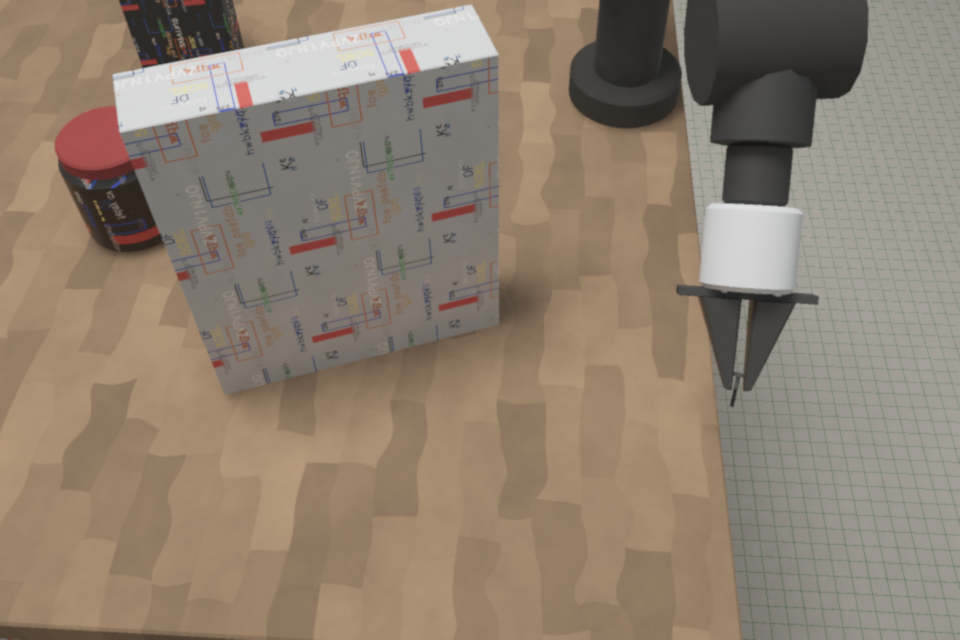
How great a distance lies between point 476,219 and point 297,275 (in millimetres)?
134

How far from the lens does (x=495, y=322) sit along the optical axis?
79.7cm

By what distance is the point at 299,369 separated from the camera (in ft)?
2.51

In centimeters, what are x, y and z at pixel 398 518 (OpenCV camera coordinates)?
(-5.9, 14.3, 69.2)

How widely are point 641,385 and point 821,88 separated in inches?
10.45

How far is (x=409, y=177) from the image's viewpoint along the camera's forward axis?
0.64 metres

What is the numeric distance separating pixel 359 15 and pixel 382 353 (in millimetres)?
477

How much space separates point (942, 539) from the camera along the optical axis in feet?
5.18

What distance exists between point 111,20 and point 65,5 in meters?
0.07

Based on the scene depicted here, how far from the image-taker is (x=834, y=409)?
1.74 metres

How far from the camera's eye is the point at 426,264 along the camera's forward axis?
0.72 meters

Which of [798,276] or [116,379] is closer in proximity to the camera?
[116,379]

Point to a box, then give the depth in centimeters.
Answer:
(326, 191), 63.1 centimeters

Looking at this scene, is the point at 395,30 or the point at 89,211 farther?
the point at 89,211

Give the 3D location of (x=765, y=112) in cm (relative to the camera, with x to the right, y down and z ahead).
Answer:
(17.8, -12.9, 59.7)

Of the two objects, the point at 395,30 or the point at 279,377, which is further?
the point at 279,377

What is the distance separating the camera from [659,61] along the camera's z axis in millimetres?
937

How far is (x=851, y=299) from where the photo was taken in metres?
1.90
